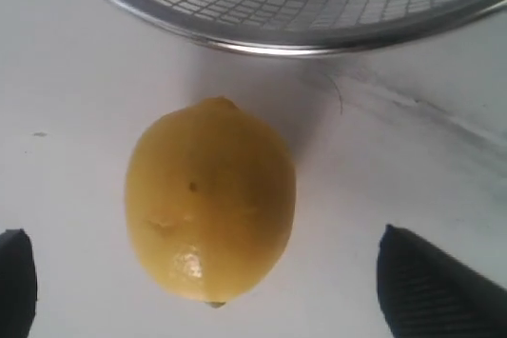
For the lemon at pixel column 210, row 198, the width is 5.7 cm.
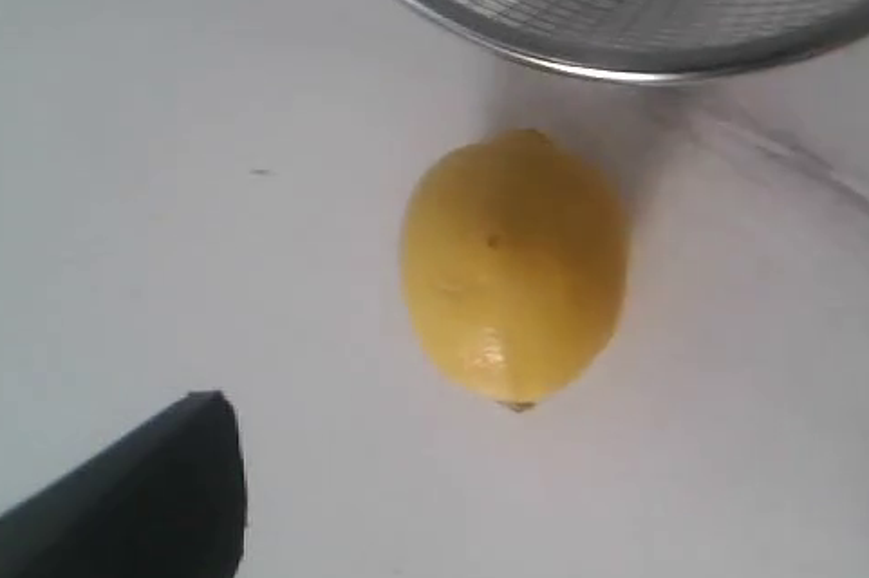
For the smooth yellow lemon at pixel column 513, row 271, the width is 5.9 cm.
